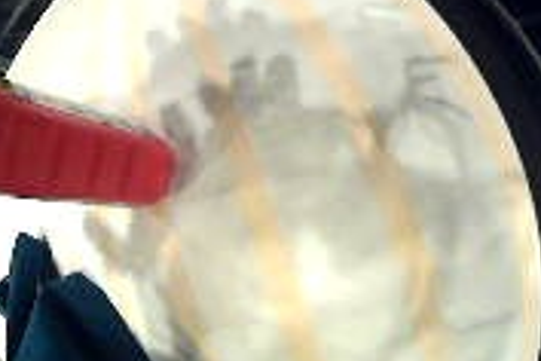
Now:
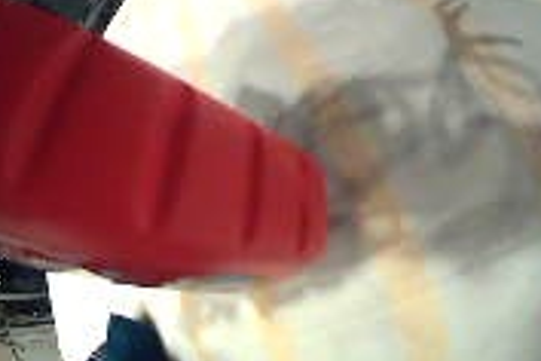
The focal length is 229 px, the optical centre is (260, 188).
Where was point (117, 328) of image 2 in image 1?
[21, 241]
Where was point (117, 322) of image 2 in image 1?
[22, 238]
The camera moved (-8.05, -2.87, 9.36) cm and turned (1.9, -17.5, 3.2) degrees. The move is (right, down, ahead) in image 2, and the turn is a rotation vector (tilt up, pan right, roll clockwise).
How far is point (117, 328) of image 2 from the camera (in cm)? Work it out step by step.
Match in image 1: (21, 241)
Lens distortion: too large to triangulate
Depth by eye ≈ 13.8 cm
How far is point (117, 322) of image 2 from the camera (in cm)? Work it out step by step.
Match in image 1: (22, 238)
Lens distortion: too large to triangulate
Depth by eye ≈ 14.2 cm
